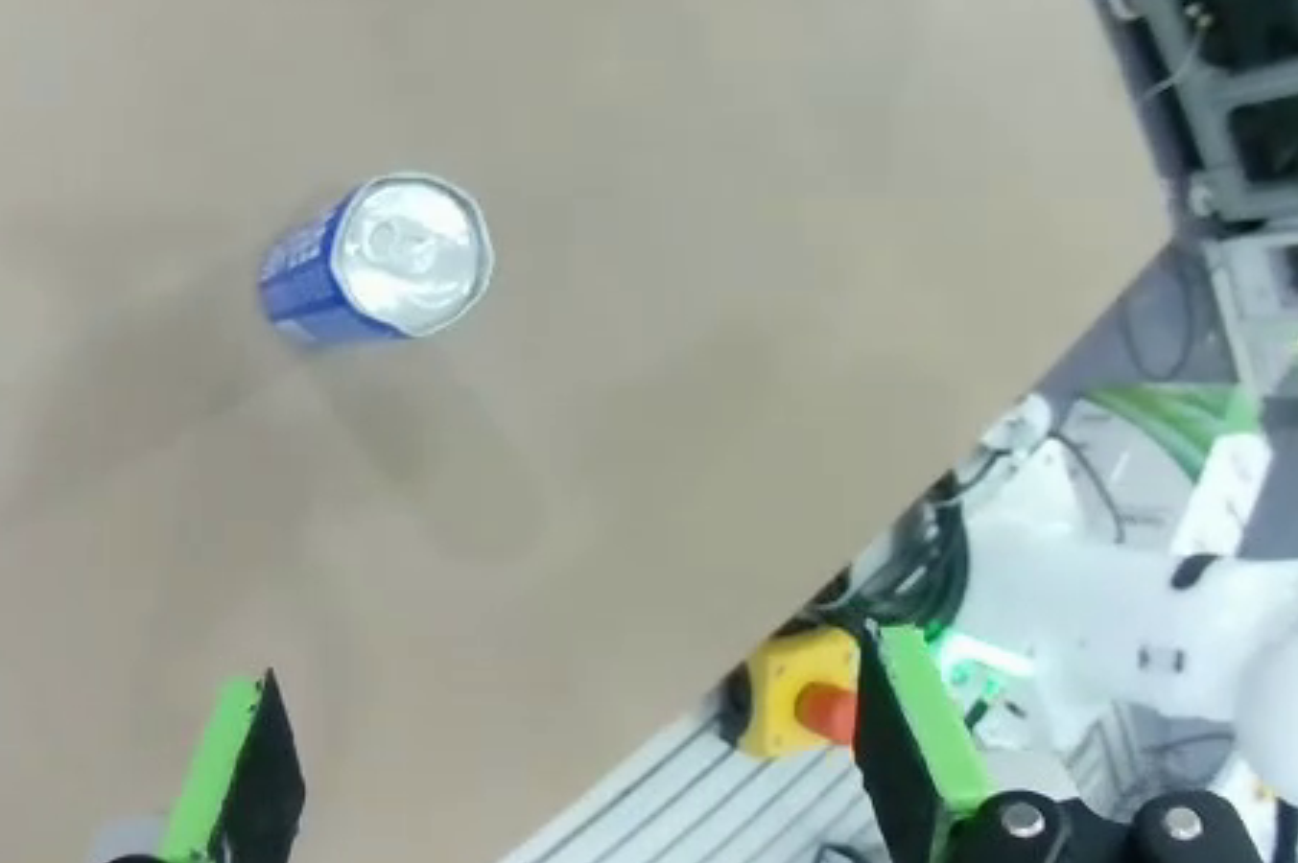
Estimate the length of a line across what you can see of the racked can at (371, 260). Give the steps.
True size ≈ 4.7 cm
Opposite edges: (336, 205), (420, 336)
Size in pixels = √((420 - 336)² + (336 - 205)²) = 156 px
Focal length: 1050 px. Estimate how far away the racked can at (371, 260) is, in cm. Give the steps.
Distance from the camera = focal length · true size / size in pixels = 1050 · 4.7 / 156 = 31.6 cm
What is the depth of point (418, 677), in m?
0.46
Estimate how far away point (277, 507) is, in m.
0.43
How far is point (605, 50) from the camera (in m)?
0.49
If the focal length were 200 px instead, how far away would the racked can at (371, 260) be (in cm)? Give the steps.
Distance from the camera = focal length · true size / size in pixels = 200 · 4.7 / 156 = 6.0 cm
